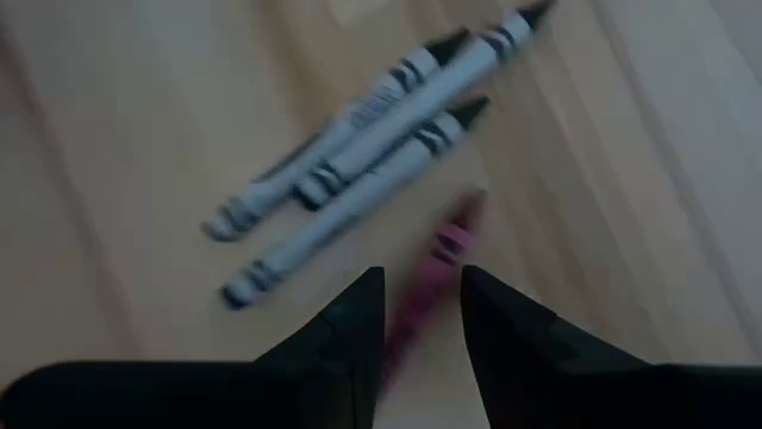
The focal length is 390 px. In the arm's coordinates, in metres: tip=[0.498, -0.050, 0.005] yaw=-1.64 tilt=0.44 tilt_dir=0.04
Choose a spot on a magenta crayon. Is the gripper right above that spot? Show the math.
Magenta crayon: at (438, 268)
Spot straight below the gripper: (422, 280)
Gap right in the image ≈ 0.005 m
Gap up in the image ≈ 0.003 m
Image right, in the arm's axes = (cos(yaw), sin(yaw)) = (cos(-1.64), sin(-1.64)) = (-0.069, -0.998)
Image up, in the arm's axes = (-sin(yaw), cos(yaw)) = (0.998, -0.069)
Move = gap right · image right + gap up · image up = 0.005 · (-0.069, -0.998) + 0.003 · (0.998, -0.069) = (0.003, -0.005) m
Target = tip + move = (0.498, -0.050) + (0.003, -0.005) = (0.501, -0.055) m
Length of the move = √(0.003² + (-0.005)²) = 0.006 m
Lined up (within 0.02 m)? 0.006 < 0.02, so yes
